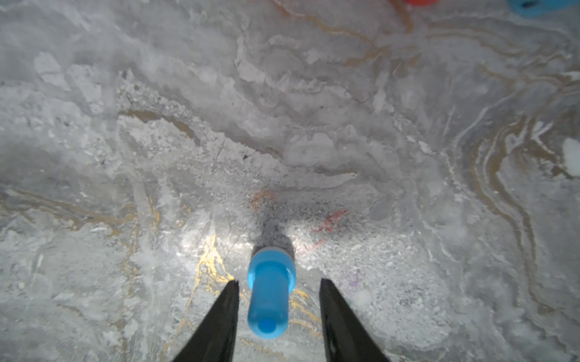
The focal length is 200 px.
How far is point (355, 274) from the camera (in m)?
0.119
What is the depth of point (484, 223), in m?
0.108
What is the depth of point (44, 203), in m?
0.111
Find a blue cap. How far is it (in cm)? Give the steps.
Position in the image: (272, 269)
Edges: (252, 292), (290, 292)
Size in pixels = 290 - 252 = 38 px
Actual size: about 1.8 cm
Depth = focal length * actual size / size in pixels = 200 * 1.8 / 38 = 9.5 cm
